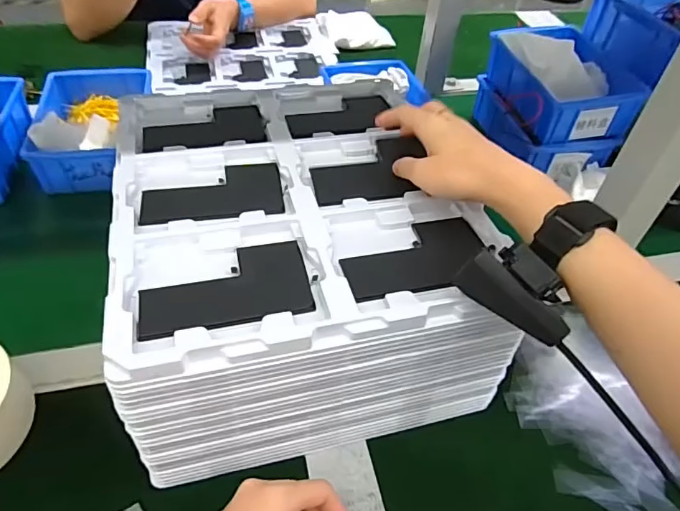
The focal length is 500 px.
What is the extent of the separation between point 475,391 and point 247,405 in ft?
0.622

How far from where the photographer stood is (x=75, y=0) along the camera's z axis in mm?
804

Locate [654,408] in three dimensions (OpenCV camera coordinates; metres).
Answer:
(0.163, 0.079, 0.256)

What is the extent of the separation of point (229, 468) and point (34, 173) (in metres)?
0.417

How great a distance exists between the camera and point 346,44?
883 mm

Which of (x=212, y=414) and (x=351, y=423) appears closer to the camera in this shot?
(x=212, y=414)

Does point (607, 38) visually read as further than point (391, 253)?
Yes

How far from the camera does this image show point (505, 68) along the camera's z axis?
670 mm

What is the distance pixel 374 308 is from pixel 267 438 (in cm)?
13.5

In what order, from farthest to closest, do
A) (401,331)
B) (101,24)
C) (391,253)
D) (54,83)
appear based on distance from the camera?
(101,24) > (54,83) > (391,253) > (401,331)

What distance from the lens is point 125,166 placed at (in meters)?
0.393

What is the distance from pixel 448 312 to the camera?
318 mm

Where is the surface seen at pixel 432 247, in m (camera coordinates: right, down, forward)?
(0.068, -0.006, 0.363)

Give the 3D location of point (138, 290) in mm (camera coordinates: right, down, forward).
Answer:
(-126, 22, 310)

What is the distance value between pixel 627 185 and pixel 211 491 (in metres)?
0.422

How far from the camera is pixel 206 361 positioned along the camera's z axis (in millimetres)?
281

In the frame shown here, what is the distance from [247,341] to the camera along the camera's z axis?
287 millimetres

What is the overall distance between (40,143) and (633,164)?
602mm

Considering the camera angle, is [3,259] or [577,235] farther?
[3,259]

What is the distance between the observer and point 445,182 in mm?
349

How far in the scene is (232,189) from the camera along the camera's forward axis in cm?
39.5

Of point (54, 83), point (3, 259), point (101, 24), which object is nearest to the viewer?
point (3, 259)

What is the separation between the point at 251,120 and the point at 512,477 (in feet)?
1.249
